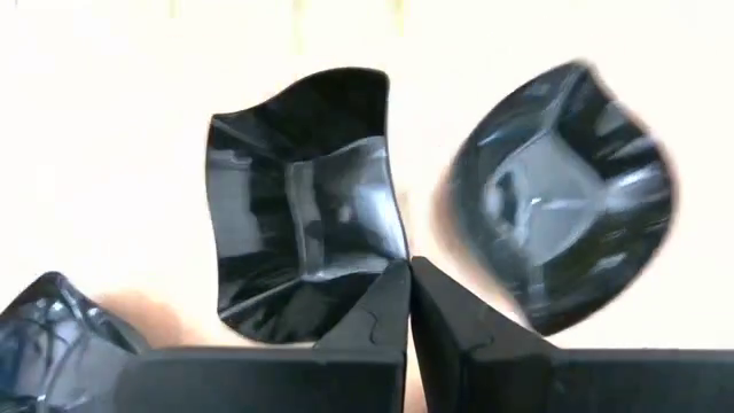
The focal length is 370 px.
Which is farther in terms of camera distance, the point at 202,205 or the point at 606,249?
the point at 202,205

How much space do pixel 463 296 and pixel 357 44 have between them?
14.2 centimetres

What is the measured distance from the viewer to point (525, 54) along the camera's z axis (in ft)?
0.564

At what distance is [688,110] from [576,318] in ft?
0.366

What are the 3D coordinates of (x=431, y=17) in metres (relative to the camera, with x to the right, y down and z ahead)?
(0.030, -0.092, 0.177)

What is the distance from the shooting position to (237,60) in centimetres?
18.0

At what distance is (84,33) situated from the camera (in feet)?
0.614

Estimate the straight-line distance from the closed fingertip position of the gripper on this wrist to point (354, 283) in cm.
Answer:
4.8

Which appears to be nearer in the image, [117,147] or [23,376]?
[23,376]

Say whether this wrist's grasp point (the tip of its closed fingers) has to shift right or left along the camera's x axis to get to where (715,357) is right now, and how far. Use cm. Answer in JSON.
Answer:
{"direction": "right", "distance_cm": 2.2}

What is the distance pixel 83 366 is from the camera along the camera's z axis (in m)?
0.147

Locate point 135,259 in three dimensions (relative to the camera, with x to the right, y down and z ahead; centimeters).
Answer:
(-10.9, 2.4, 17.2)

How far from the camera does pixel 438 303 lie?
0.075m

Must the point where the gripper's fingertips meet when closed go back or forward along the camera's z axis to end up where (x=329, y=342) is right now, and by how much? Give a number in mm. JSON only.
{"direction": "back", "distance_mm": 51}

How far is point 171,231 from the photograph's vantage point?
6.79 inches

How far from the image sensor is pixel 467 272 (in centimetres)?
16.2

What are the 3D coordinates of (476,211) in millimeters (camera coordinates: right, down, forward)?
(44, 1, 149)

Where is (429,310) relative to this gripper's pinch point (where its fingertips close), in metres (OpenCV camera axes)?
(0.002, 0.003, -0.031)

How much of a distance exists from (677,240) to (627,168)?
4.5 centimetres

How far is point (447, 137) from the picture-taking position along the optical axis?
170mm

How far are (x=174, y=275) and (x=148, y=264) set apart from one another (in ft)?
0.047

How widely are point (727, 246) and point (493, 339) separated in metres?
0.165

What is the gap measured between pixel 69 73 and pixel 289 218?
14.0 cm

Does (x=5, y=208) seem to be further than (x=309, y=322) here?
Yes

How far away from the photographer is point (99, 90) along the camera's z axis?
0.183 m
